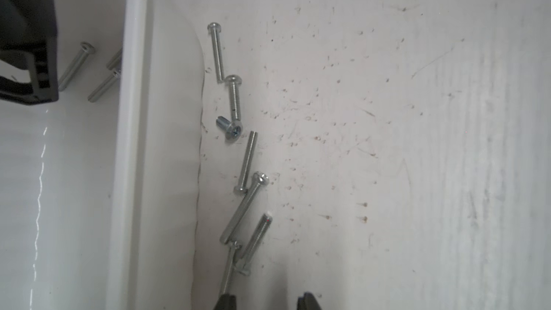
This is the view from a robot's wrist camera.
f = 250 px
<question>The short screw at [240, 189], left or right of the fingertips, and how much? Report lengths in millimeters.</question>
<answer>It's 15mm to the left.</answer>
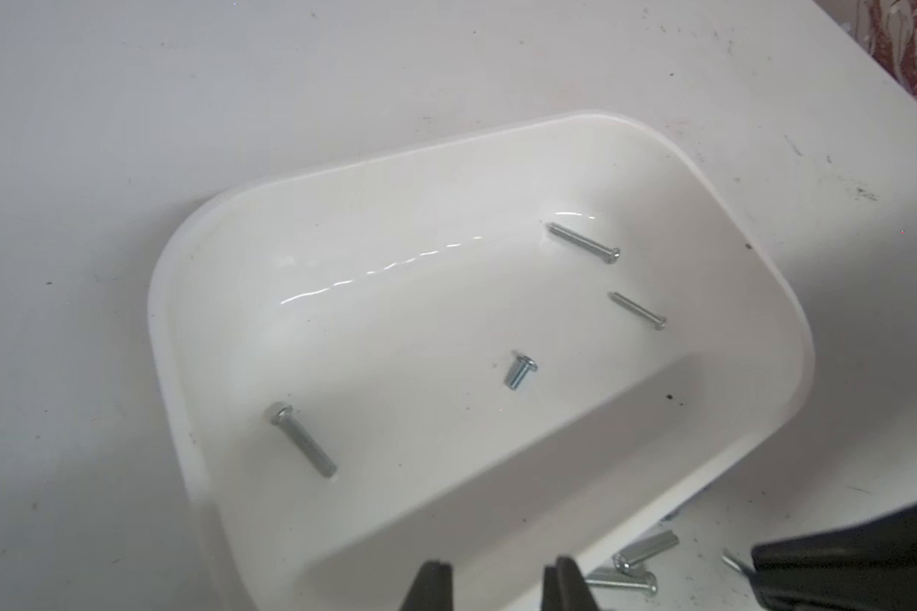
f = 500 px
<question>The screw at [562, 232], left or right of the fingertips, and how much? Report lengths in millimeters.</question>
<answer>It's 36mm to the right.</answer>
